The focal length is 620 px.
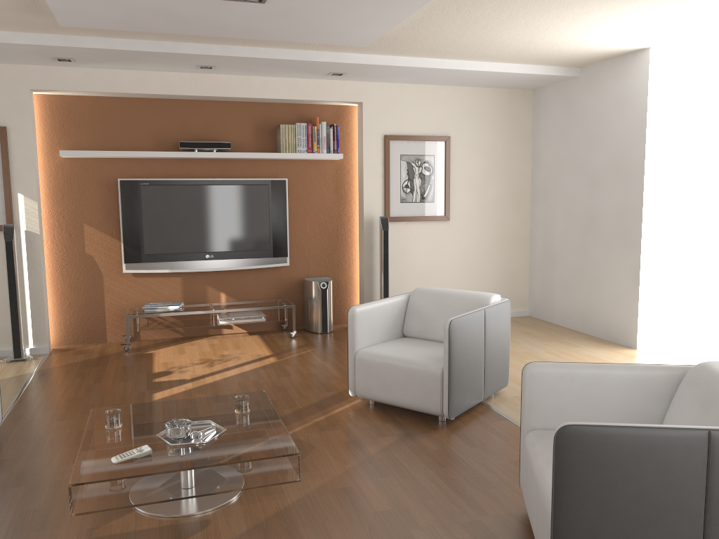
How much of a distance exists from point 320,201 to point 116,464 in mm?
4250

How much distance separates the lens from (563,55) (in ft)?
18.0

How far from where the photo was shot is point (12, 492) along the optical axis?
295cm

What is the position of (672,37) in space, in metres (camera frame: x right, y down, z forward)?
(2.46, -1.83, 4.90)

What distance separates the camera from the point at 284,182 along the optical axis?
624 cm

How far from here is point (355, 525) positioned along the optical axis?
103 inches

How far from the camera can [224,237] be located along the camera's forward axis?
20.1 feet

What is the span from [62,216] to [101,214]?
331mm

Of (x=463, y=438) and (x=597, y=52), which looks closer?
(x=463, y=438)

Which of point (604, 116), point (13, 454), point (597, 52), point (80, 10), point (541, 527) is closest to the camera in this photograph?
point (541, 527)

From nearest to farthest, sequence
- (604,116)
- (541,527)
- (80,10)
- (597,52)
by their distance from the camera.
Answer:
(541,527) < (80,10) < (597,52) < (604,116)

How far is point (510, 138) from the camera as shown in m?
6.80

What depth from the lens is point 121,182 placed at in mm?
5772

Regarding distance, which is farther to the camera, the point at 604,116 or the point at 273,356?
the point at 604,116

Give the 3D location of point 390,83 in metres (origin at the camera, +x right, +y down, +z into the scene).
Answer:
(0.32, -1.89, 6.31)

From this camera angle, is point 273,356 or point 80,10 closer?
point 80,10

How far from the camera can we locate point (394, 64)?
17.9ft

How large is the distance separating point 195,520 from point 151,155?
3.92 meters

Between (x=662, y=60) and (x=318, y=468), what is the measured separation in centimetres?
444

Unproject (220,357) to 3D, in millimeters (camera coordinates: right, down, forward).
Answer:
(-1204, 761, 5381)

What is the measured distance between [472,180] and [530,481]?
4.67 m

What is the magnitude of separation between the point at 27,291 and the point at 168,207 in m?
1.42

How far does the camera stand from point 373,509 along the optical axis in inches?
108
